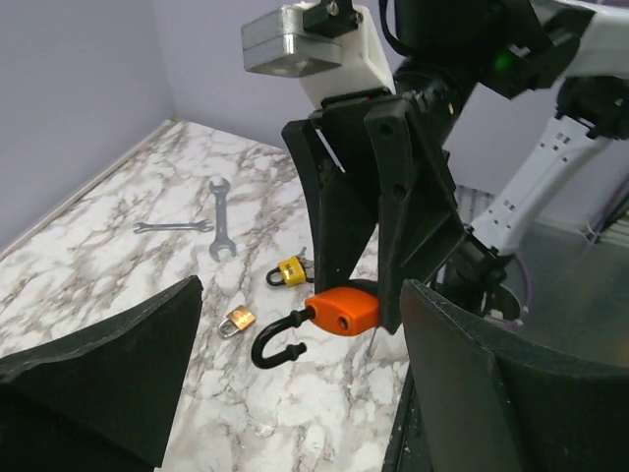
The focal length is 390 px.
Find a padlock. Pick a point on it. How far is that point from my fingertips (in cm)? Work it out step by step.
Where the fingertips would meet: at (300, 289), depth ≈ 14.9 cm
Padlock: at (239, 319), depth ≈ 61.1 cm
Ahead = object depth - fingertip depth = 61.1 - 14.9 = 46.2 cm
Right of the fingertips ≈ -11.7 cm
Down from the fingertips ≈ 10.5 cm
Total distance = √(ahead² + right² + down²) = √(46.2² + (-11.7)² + 10.5²) = 48.8 cm
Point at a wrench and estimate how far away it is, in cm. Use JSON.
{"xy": [221, 243], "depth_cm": 72.6}
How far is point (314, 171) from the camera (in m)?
0.241
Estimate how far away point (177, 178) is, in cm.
84.5
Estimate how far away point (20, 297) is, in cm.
61.8
